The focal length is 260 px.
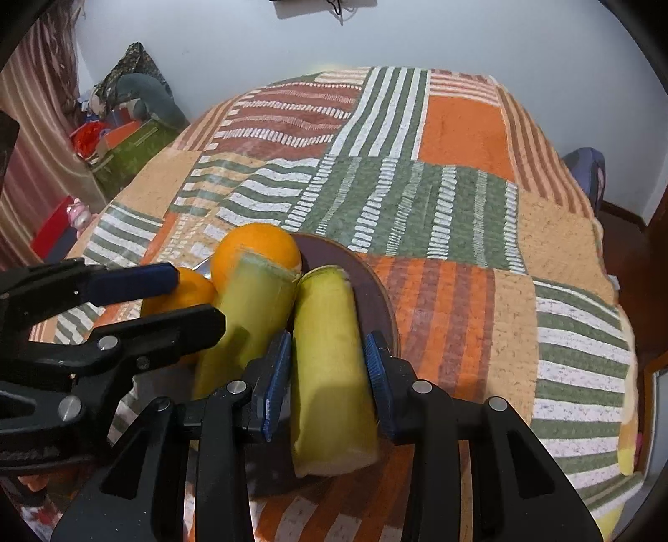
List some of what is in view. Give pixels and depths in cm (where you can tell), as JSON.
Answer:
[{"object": "oranges", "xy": [255, 246]}, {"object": "plate", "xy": [376, 288], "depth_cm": 15.4}]

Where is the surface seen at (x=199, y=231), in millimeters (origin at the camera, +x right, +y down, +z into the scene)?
(-131, -47, 241)

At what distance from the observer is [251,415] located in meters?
0.068

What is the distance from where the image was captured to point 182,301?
0.450 ft

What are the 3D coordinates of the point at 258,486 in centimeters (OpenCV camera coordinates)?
(-3.6, 11.2, 10.0)

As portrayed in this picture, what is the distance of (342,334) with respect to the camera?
0.111 metres

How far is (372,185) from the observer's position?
24.4 centimetres

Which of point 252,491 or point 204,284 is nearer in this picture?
point 252,491

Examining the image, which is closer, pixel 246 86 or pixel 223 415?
pixel 223 415

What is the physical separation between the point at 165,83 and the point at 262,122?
4.396ft

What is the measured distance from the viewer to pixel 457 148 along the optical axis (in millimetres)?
241

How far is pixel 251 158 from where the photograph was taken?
0.308m

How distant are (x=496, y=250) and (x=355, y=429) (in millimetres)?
190

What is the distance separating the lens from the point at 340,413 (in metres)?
0.088

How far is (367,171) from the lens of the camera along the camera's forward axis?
0.838 ft

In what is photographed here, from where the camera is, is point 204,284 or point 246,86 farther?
point 246,86

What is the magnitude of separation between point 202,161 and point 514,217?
40.1 cm

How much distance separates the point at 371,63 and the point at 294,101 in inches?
31.62
